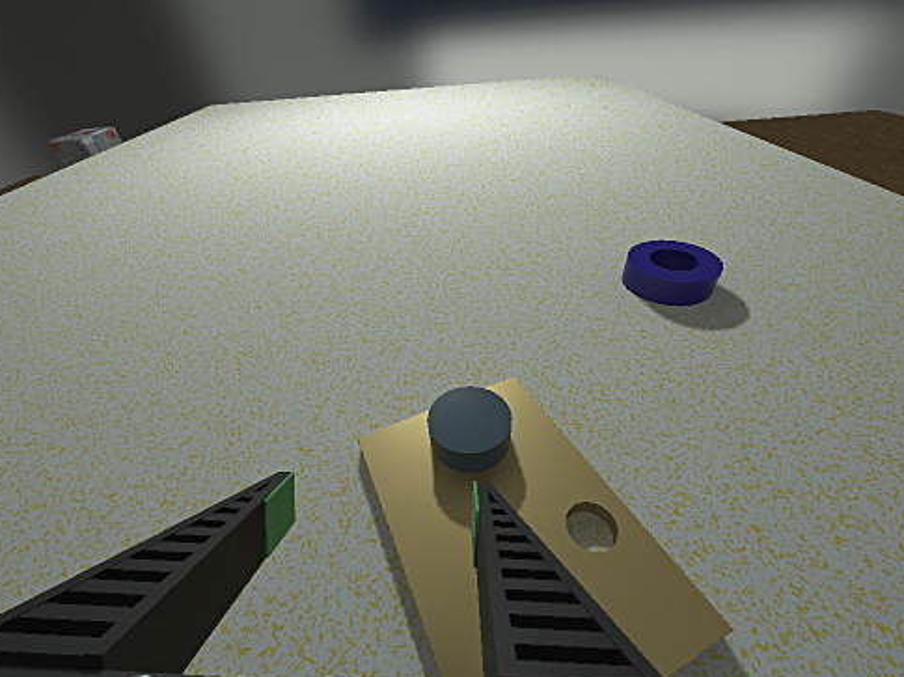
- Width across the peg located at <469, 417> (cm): 3.9 cm
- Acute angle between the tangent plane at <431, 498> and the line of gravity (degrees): 90°
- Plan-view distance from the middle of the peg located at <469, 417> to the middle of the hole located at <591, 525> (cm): 6.4 cm
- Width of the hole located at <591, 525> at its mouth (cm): 2.0 cm
